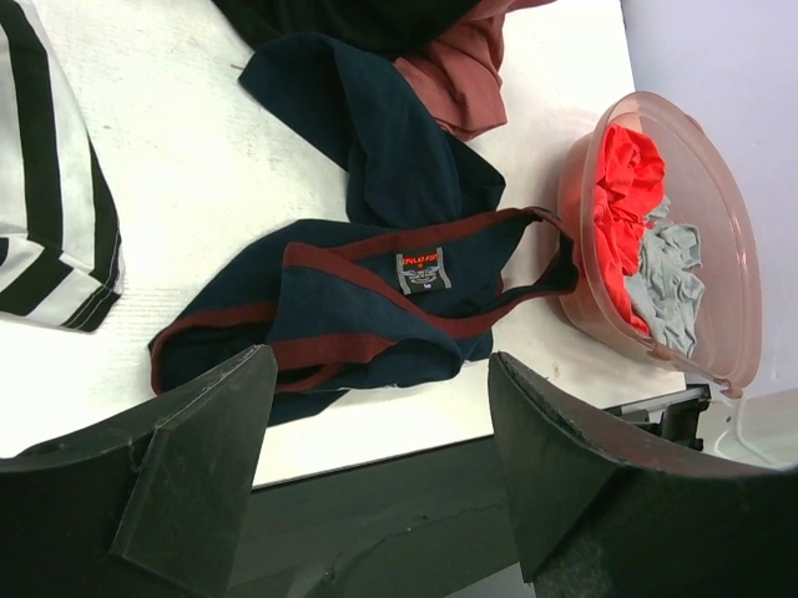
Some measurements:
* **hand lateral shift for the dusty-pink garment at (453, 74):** right: 55 mm
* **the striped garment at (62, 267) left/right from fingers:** left: 198 mm
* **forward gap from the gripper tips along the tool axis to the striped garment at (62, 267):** 118 mm
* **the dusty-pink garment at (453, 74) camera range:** 485 mm
